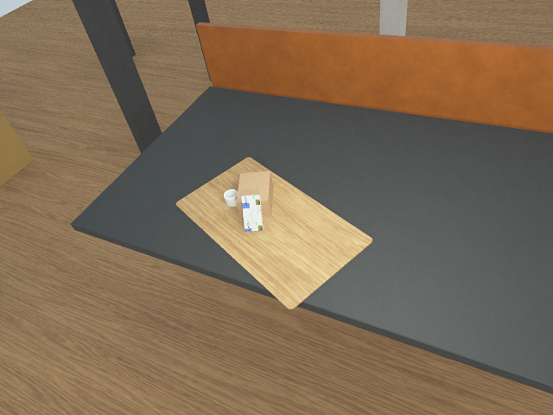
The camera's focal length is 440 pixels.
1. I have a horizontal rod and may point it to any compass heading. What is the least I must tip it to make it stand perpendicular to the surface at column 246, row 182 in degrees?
90
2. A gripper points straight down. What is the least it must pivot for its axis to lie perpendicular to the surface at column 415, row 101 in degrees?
90
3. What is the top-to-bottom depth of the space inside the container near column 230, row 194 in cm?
2
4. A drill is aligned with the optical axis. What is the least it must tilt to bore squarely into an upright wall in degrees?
44
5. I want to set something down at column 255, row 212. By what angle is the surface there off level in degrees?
53
